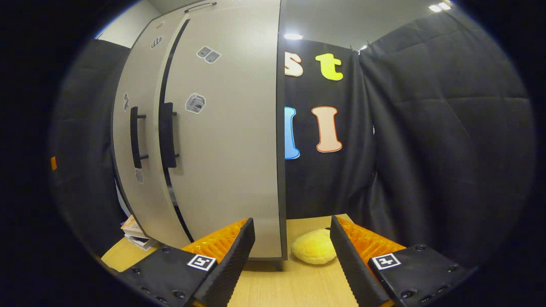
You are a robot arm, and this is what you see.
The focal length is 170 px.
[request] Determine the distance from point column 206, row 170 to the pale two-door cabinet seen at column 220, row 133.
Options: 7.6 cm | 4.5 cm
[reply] 7.6 cm
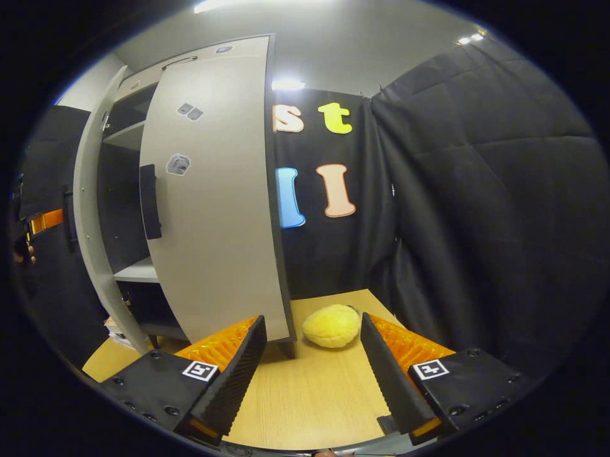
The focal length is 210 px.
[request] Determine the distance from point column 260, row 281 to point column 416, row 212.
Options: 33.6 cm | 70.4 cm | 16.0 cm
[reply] 70.4 cm
